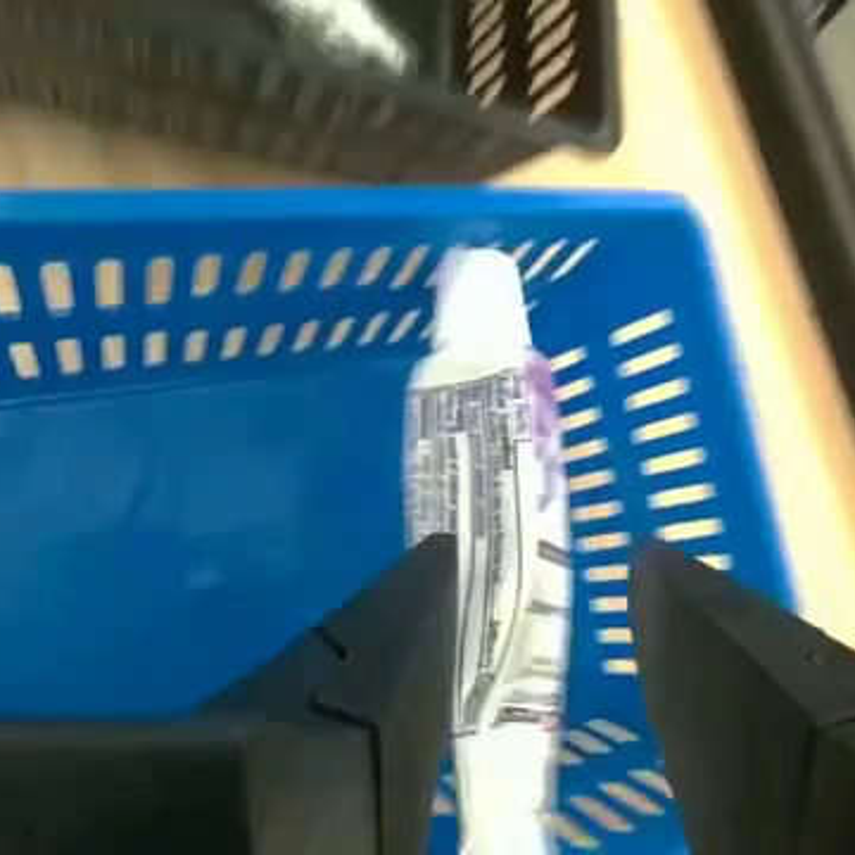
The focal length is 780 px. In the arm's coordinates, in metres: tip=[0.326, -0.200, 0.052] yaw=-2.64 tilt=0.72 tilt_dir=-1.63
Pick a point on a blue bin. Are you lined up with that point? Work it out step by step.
Blue bin: pixel (70, 381)
Going straight down, the gripper lands at: (533, 569)
Gap right in the image ≈ -0.069 m
Gap up in the image ≈ 0.032 m
Image right, in the arm's axes = (cos(yaw), sin(yaw)) = (cos(-2.64), sin(-2.64)) = (-0.877, -0.481)
Image up, in the arm's axes = (-sin(yaw), cos(yaw)) = (0.481, -0.877)
Move = gap right × image right + gap up × image up = -0.069 × (-0.877, -0.481) + 0.032 × (0.481, -0.877) = (0.076, 0.005) m
Target = tip + move = (0.326, -0.200) + (0.076, 0.005) = (0.402, -0.195) m
Length of the move = √(0.076² + 0.005²) = 0.076 m
Lined up (within 0.02 m)? 0.076 ≥ 0.02, so no
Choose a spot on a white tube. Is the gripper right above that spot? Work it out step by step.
White tube: pixel (485, 488)
Going straight down, the gripper lands at: (533, 569)
Gap right in the image ≈ -0.009 m
Gap up in the image ≈ 0.012 m
Image right, in the arm's axes = (cos(yaw), sin(yaw)) = (cos(-2.64), sin(-2.64)) = (-0.877, -0.481)
Image up, in the arm's axes = (-sin(yaw), cos(yaw)) = (0.481, -0.877)
Move = gap right × image right + gap up × image up = -0.009 × (-0.877, -0.481) + 0.012 × (0.481, -0.877) = (0.014, -0.006) m
Target = tip + move = (0.326, -0.200) + (0.014, -0.006) = (0.340, -0.206) m
Length of the move = √(0.014² + (-0.006)²) = 0.015 m
Lined up (within 0.02 m)? 0.015 < 0.02, so yes
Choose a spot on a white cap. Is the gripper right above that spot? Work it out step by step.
White cap: pixel (480, 298)
Going straight down, the gripper lands at: (533, 569)
Gap right in the image ≈ -0.008 m
Gap up in the image ≈ 0.043 m
Image right, in the arm's axes = (cos(yaw), sin(yaw)) = (cos(-2.64), sin(-2.64)) = (-0.877, -0.481)
Image up, in the arm's axes = (-sin(yaw), cos(yaw)) = (0.481, -0.877)
Move = gap right × image right + gap up × image up = -0.008 × (-0.877, -0.481) + 0.043 × (0.481, -0.877) = (0.028, -0.034) m
Target = tip + move = (0.326, -0.200) + (0.028, -0.034) = (0.354, -0.234) m
Length of the move = √(0.028² + (-0.034)²) = 0.044 m
Lined up (within 0.02 m)? 0.044 ≥ 0.02, so no
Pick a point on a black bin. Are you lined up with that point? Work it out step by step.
Black bin: pixel (165, 67)
Going straight down, the gripper lands at: (533, 569)
Gap right in the image ≈ -0.060 m
Gap up in the image ≈ 0.083 m
Image right, in the arm's axes = (cos(yaw), sin(yaw)) = (cos(-2.64), sin(-2.64)) = (-0.877, -0.481)
Image up, in the arm's axes = (-sin(yaw), cos(yaw)) = (0.481, -0.877)
Move = gap right × image right + gap up × image up = -0.060 × (-0.877, -0.481) + 0.083 × (0.481, -0.877) = (0.093, -0.044) m
Target = tip + move = (0.326, -0.200) + (0.093, -0.044) = (0.419, -0.244) m
Length of the move = √(0.093² + (-0.044)²) = 0.103 m
Lined up (within 0.02 m)? 0.103 ≥ 0.02, so no
